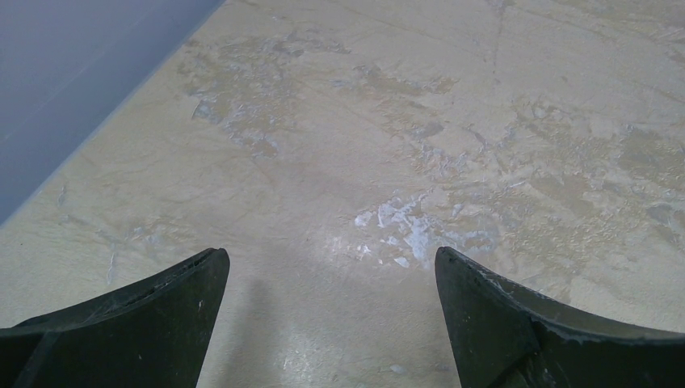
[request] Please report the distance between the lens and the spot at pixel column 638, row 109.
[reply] About 0.236m from the camera.
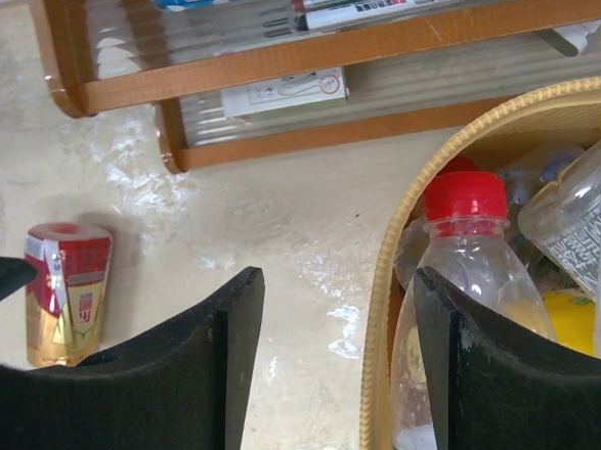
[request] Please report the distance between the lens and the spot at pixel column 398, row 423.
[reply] About 0.157m from the camera.
